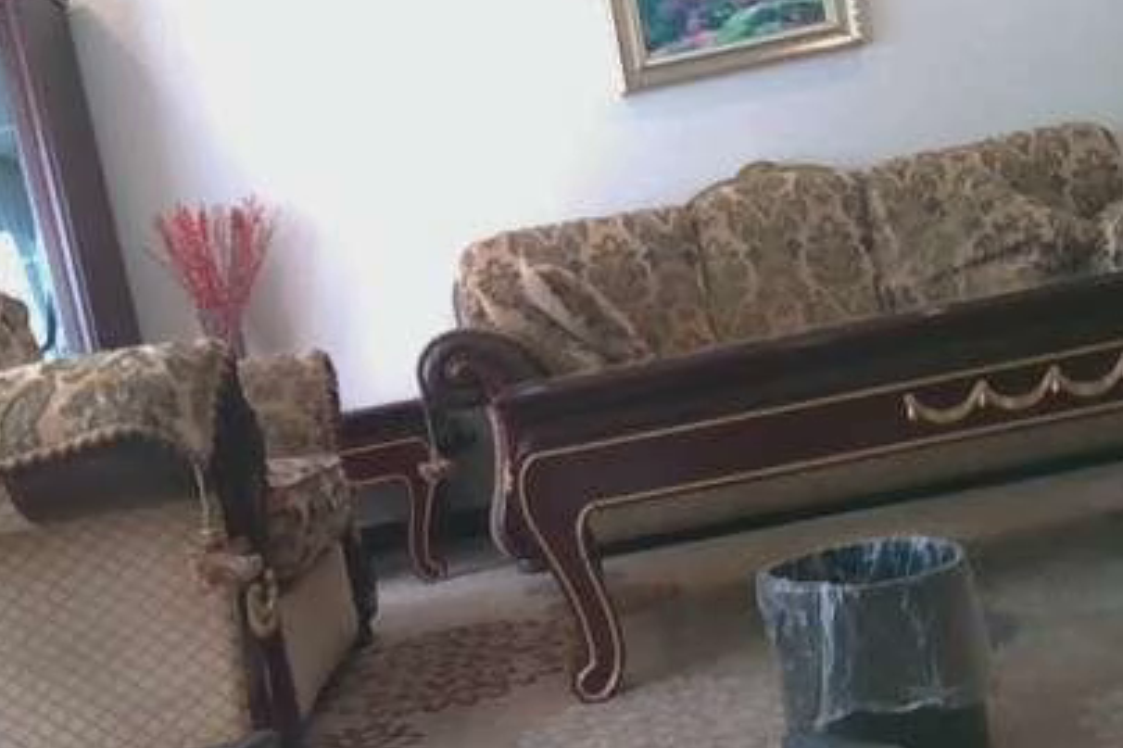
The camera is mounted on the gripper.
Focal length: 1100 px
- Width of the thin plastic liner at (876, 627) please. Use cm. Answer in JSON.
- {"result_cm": 21.6}
